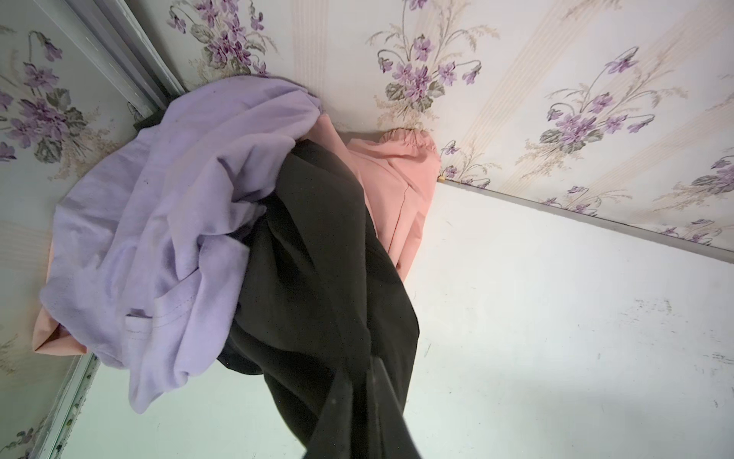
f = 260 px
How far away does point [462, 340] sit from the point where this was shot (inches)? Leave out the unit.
13.6
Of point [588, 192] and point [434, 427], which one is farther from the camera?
point [588, 192]
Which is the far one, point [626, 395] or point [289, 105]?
point [626, 395]
